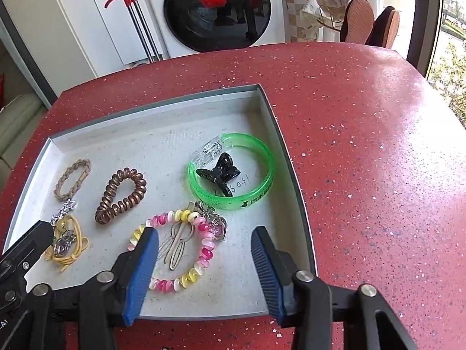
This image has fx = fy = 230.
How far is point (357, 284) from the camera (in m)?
0.125
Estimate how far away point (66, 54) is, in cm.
73.1
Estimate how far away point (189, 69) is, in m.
0.349
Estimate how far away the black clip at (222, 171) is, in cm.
18.4
